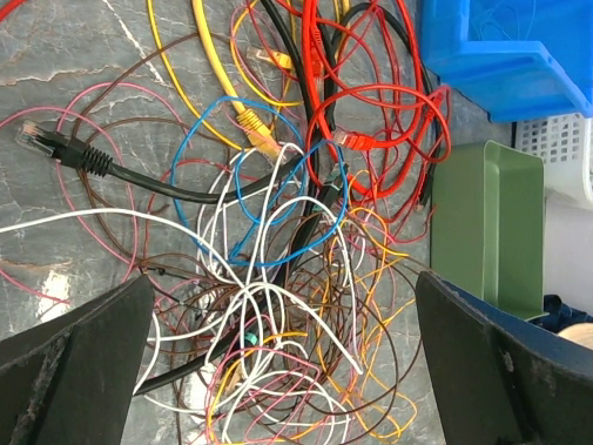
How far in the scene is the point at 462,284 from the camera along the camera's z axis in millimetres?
469

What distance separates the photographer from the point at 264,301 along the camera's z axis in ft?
0.980

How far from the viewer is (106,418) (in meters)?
0.110

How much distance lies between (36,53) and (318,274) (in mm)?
241

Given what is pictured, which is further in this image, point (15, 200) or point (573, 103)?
point (573, 103)

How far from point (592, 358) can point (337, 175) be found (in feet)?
0.868

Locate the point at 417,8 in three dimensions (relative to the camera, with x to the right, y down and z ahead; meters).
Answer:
(0.125, -0.220, 0.476)

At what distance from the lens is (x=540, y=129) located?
2.052 ft

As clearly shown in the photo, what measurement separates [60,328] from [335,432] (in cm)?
34.3

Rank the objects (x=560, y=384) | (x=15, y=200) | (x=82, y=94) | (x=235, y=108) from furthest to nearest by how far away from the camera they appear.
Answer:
1. (x=235, y=108)
2. (x=82, y=94)
3. (x=15, y=200)
4. (x=560, y=384)

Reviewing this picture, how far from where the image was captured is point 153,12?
27.0 cm

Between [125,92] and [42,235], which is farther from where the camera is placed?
[125,92]

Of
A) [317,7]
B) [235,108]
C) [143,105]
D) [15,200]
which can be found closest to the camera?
[15,200]

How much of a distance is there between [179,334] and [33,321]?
8.1 centimetres

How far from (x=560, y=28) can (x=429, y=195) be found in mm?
306

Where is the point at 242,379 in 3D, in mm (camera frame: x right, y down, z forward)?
(-35, 102, 295)

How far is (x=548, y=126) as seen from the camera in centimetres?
61.5

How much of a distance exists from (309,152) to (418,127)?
19.5 centimetres

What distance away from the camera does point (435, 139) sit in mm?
502

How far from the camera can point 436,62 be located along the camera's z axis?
1.532 feet

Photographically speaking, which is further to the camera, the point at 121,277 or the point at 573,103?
the point at 573,103

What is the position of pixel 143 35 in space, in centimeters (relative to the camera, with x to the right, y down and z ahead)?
(-8.9, -10.9, 26.6)

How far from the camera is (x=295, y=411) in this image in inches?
13.19
